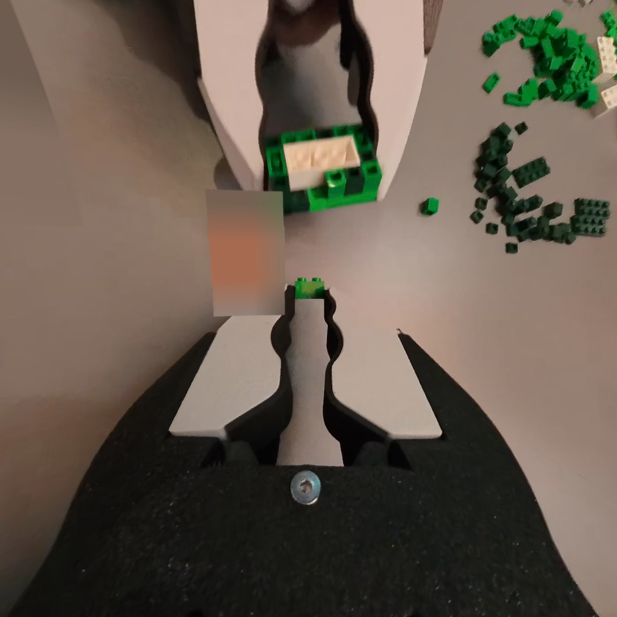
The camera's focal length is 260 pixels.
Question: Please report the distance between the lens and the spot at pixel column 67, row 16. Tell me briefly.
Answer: 159 millimeters, roughly.

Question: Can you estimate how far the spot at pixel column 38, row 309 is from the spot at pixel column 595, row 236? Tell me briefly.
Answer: It comes to 415 millimeters.

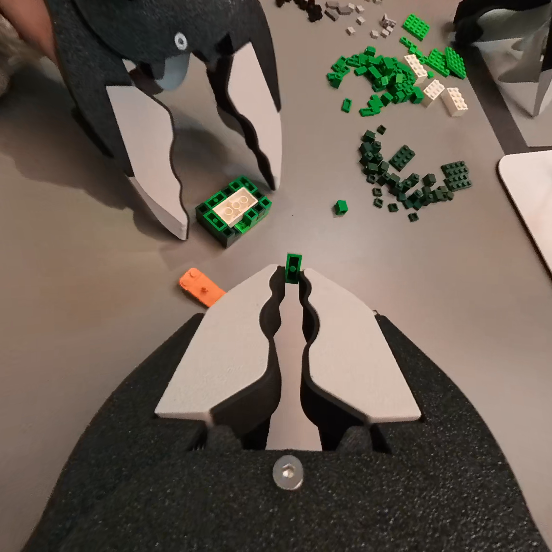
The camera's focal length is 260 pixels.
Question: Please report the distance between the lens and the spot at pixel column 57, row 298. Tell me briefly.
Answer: 177 millimeters, roughly.

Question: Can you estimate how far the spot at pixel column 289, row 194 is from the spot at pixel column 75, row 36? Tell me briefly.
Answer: It comes to 153 millimeters.

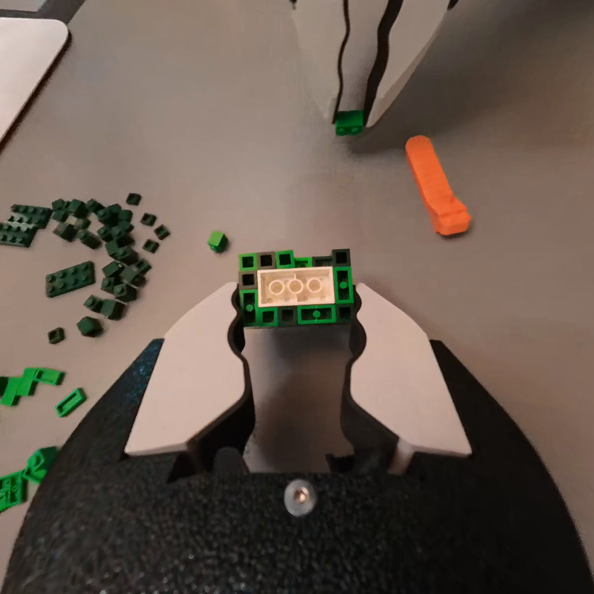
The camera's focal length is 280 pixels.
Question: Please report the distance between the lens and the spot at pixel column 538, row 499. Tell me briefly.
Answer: 52 millimeters, roughly.

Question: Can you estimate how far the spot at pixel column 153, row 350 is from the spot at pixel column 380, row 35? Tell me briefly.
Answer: It comes to 178 millimeters.

